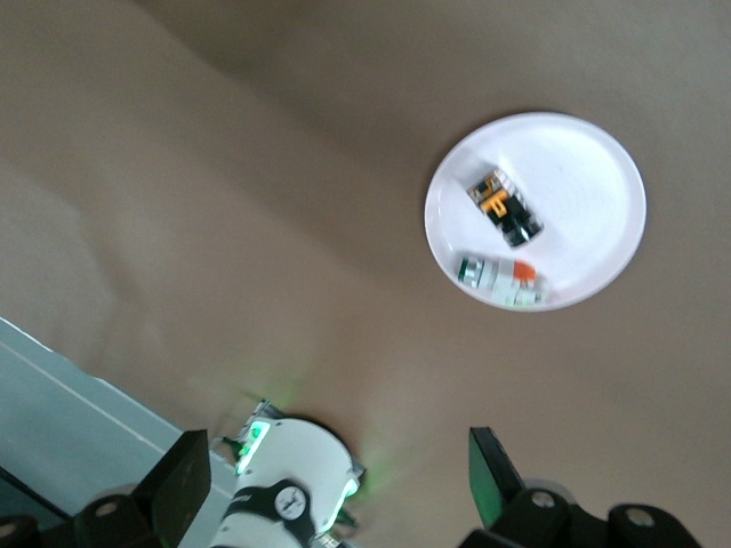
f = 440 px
The point at <426, 47> has a depth from the camera of 36.1 cm.
With the point at <616, 369> set to zero depth, the point at <205, 422> sits at 27.0 cm.
Of the point at <512, 172> and the point at <460, 354>, nearest the camera position is the point at <512, 172>.
The point at <495, 168> appears at a camera distance of 38.6 cm.
The distance between the camera and the point at <537, 244> comes out to 41.0 cm.
The real-world distance between the point at <495, 168> and the point at <512, 172> is approximately 1.5 cm.
